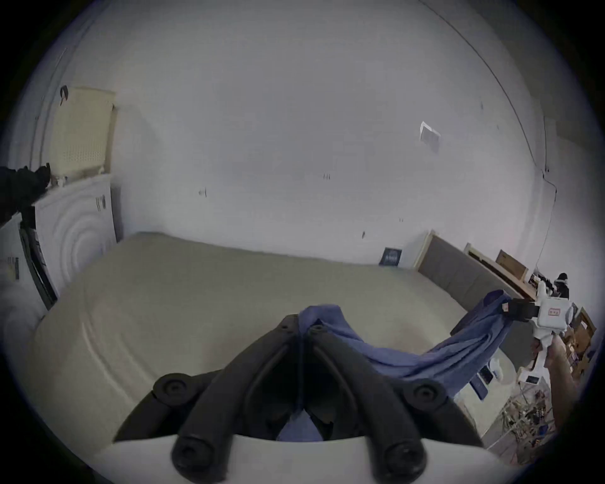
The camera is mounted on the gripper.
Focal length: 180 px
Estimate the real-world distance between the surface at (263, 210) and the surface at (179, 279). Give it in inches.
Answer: ~21.5 in
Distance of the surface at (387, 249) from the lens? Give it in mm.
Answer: ~1199 mm
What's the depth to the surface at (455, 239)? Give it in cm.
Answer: ~132.0 cm
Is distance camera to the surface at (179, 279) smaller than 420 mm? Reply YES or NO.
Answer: NO
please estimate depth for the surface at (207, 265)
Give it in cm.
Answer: ~72.1 cm
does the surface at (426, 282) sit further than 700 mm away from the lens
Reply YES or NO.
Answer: YES
